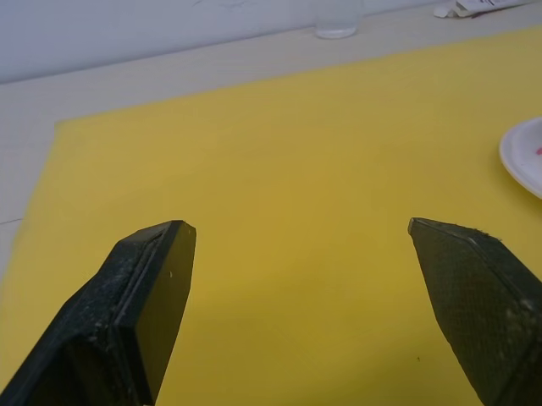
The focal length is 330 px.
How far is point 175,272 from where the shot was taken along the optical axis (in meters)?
0.079

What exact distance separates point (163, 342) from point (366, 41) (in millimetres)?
541

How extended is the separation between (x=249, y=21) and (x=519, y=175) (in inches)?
20.60

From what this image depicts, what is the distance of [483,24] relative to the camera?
0.512 m

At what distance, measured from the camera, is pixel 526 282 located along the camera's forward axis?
0.062 meters

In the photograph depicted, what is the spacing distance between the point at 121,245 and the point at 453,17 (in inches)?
26.51

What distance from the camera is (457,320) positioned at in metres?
0.077

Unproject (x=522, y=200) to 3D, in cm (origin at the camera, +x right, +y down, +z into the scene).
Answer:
(14.4, -0.3, 19.2)

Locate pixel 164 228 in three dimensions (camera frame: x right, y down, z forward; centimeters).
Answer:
(-2.7, 0.6, 8.2)

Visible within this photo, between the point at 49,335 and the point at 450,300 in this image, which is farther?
the point at 450,300

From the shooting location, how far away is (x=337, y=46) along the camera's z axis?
501mm

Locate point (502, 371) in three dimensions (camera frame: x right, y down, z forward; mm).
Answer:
(43, 31, 63)

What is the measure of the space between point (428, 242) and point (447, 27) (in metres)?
0.567

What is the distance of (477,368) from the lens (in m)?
0.070

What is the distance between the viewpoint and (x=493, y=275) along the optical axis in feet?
0.213

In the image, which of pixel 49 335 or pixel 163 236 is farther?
pixel 163 236

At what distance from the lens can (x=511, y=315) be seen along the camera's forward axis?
0.060 metres

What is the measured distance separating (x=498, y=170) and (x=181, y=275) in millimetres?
216

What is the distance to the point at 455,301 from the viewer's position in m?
0.077
